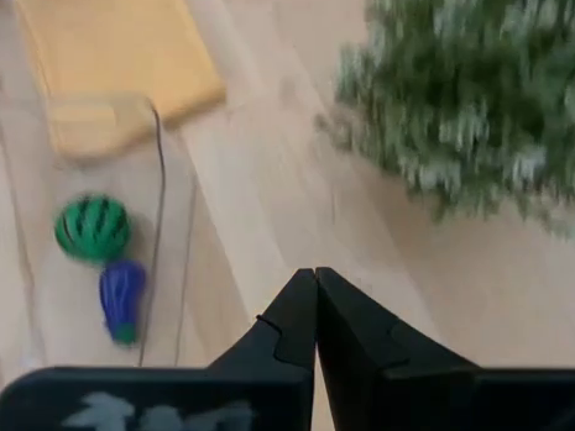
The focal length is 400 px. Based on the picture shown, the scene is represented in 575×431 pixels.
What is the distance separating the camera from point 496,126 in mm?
183

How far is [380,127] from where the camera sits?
217mm

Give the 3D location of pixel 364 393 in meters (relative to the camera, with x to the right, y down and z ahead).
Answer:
(0.012, 0.028, 0.064)

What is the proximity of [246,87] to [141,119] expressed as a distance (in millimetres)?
110

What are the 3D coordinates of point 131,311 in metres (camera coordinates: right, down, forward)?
(-0.133, 0.082, 0.336)

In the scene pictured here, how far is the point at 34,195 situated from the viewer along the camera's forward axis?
1.305ft

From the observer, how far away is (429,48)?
0.181 meters

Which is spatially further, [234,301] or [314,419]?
[234,301]

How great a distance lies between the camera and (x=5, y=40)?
0.456 metres

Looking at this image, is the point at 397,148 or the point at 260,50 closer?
the point at 397,148

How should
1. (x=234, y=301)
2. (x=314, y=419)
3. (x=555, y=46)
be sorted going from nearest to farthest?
(x=555, y=46) → (x=314, y=419) → (x=234, y=301)

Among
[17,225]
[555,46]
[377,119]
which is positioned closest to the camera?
[555,46]

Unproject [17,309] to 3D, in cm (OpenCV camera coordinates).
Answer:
(-25.7, 9.0, 36.9)

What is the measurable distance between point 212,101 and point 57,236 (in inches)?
7.53

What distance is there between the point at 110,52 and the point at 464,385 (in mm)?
471

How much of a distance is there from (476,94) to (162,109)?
30.3 cm

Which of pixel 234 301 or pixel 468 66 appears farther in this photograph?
pixel 234 301

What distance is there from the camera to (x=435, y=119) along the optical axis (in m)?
0.193

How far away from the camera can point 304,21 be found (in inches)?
16.25

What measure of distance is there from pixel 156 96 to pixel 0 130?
18.6 centimetres

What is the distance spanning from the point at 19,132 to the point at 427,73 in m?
0.425

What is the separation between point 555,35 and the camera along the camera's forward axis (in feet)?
0.525

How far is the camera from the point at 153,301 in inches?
14.06
